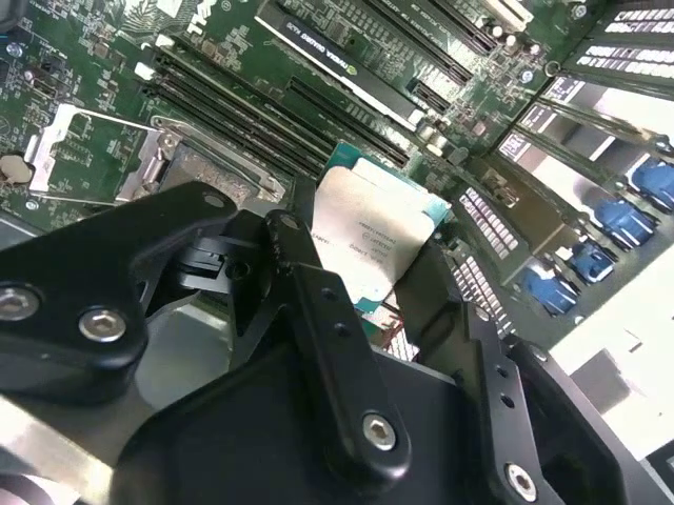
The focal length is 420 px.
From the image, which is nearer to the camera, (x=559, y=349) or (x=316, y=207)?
(x=316, y=207)

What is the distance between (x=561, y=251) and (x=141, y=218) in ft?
0.579

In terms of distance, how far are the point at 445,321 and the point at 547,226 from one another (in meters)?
0.100

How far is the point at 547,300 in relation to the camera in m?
0.186

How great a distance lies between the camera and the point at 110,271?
7.0 cm

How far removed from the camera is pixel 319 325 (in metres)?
0.077

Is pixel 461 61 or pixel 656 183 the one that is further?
pixel 461 61

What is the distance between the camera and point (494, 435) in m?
0.074

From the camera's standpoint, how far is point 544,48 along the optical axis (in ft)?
0.820

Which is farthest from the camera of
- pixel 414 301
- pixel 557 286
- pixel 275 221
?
pixel 557 286

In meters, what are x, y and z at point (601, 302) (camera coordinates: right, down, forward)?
(0.099, 0.019, 0.154)

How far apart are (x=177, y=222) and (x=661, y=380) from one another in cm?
48.3

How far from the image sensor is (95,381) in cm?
5.7

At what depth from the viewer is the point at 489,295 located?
9.28 inches

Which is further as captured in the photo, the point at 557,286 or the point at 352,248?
the point at 557,286

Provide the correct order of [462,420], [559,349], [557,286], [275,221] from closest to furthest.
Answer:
1. [462,420]
2. [275,221]
3. [559,349]
4. [557,286]

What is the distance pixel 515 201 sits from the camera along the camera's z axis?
0.727 ft

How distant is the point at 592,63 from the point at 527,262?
12.8 centimetres

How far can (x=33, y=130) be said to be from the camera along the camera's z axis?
0.887 feet

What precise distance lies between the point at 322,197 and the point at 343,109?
145 millimetres

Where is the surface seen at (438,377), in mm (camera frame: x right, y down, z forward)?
(23, 28, 92)

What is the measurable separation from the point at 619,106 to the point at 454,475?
0.965 feet

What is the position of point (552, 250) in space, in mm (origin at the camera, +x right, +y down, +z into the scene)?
(99, 0, 189)
